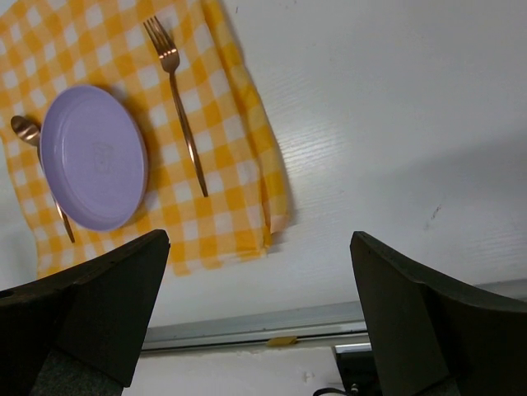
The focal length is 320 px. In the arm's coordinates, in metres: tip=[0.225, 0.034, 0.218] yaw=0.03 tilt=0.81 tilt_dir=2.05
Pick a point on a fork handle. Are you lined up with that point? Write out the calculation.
Fork handle: at (184, 121)
Spot straight below the gripper: (349, 185)
Error right in the image ≈ -0.197 m
Error up in the image ≈ 0.069 m
Image right, in the arm's axes = (cos(yaw), sin(yaw)) = (cos(0.03), sin(0.03)) = (1.000, 0.030)
Image up, in the arm's axes = (-sin(yaw), cos(yaw)) = (-0.030, 1.000)
Move = error right × image right + error up × image up = -0.197 × (1.000, 0.030) + 0.069 × (-0.030, 1.000) = (-0.199, 0.063) m
New position = tip + move = (0.225, 0.034) + (-0.199, 0.063) = (0.026, 0.097) m
Distance to move = √((-0.199)² + 0.063²) = 0.209 m
Lined up (within 0.02 m)? 0.209 ≥ 0.02, so no
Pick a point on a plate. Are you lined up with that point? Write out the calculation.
Plate: at (92, 144)
Spot straight below the gripper: (349, 185)
Error right in the image ≈ -0.360 m
Error up in the image ≈ 0.042 m
Image right, in the arm's axes = (cos(yaw), sin(yaw)) = (cos(0.03), sin(0.03)) = (1.000, 0.030)
Image up, in the arm's axes = (-sin(yaw), cos(yaw)) = (-0.030, 1.000)
Move = error right × image right + error up × image up = -0.360 × (1.000, 0.030) + 0.042 × (-0.030, 1.000) = (-0.361, 0.031) m
New position = tip + move = (0.225, 0.034) + (-0.361, 0.031) = (-0.136, 0.065) m
Distance to move = √((-0.361)² + 0.031²) = 0.362 m
Lined up (within 0.02 m)? 0.362 ≥ 0.02, so no
